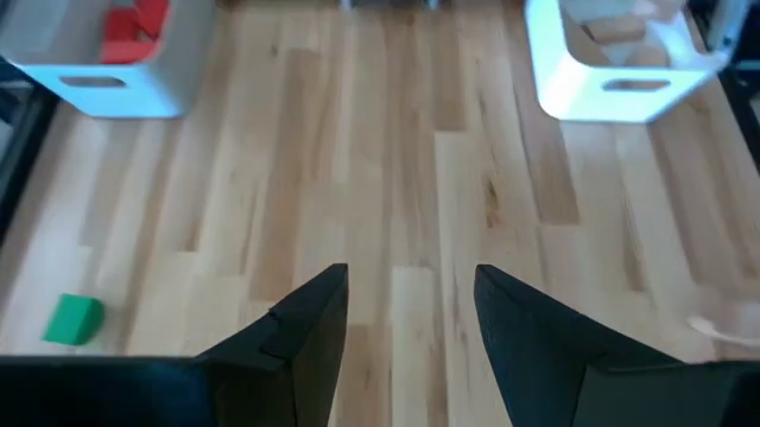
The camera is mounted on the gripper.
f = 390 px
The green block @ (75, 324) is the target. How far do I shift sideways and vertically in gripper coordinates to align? 26.2 cm to the left / 13.3 cm down
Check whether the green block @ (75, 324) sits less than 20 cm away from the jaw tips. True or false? false
